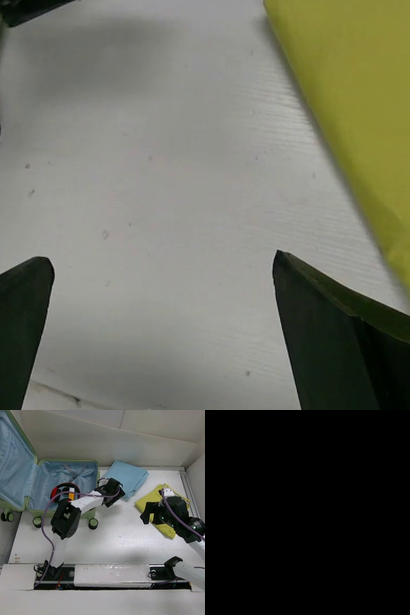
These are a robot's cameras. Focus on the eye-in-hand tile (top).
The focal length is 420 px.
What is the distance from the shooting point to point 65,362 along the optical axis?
1.285 feet

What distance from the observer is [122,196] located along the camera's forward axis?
38.9 cm

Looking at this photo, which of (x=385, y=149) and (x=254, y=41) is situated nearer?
(x=385, y=149)

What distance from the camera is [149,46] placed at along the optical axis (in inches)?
15.34

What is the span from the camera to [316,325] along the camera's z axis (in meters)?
0.105

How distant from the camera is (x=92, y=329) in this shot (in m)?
0.388

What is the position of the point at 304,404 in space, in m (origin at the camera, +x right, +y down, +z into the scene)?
(0.027, 0.055, 0.115)

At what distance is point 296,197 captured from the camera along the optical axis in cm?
36.2

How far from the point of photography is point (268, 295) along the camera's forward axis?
363 mm

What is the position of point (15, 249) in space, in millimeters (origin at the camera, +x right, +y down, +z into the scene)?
(-190, 44, 405)

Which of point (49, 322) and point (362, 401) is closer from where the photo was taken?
point (362, 401)

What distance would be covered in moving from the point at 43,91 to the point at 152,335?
0.854 ft

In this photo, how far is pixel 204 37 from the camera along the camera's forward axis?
381 millimetres

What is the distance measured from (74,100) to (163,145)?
0.334ft

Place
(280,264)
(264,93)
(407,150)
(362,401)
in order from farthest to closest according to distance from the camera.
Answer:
1. (264,93)
2. (407,150)
3. (280,264)
4. (362,401)

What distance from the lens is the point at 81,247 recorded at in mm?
393

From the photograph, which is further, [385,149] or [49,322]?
[49,322]

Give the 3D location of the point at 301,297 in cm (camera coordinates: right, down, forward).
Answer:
(2.6, 2.5, 11.6)

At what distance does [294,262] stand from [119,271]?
28.0cm

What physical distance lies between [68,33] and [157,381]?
34.5 centimetres

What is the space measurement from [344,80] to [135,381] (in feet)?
1.034

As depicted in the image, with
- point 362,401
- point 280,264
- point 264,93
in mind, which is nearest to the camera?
point 362,401

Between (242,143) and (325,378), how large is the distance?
289 mm
